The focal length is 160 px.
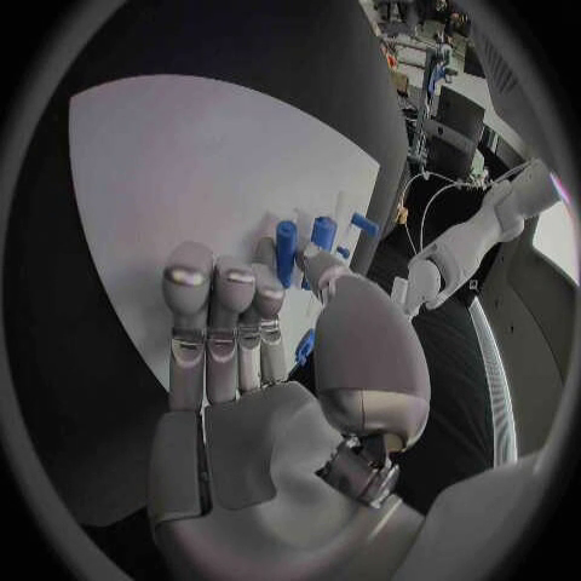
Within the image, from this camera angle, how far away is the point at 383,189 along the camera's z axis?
1.144ft

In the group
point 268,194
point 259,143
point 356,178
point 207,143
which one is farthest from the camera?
point 356,178

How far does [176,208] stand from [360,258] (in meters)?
0.476

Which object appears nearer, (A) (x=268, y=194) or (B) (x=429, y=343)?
(A) (x=268, y=194)

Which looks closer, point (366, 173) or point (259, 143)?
point (259, 143)

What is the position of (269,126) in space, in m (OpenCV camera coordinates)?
(-0.011, -0.087, 0.087)

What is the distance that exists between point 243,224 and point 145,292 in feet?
0.244

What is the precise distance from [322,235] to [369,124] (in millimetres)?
187

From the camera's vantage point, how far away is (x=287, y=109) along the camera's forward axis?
89 millimetres

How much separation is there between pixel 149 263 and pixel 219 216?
0.158 feet

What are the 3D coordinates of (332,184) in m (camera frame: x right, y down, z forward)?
(0.052, -0.096, 0.166)

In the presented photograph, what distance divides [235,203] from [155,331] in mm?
89

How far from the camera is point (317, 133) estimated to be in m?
0.118

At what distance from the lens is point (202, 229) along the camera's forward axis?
89 millimetres

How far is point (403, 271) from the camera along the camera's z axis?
180.7cm

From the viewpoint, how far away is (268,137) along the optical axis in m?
0.090

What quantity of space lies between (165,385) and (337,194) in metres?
0.247

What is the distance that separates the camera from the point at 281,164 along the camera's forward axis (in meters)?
0.108

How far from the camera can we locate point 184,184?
0.226ft

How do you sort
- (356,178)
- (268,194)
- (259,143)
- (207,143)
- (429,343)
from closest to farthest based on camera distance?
(207,143)
(259,143)
(268,194)
(356,178)
(429,343)

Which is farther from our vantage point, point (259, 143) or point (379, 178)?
point (379, 178)

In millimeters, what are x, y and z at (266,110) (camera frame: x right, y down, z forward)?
(-12, -92, 80)

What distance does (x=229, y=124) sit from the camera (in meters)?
0.070
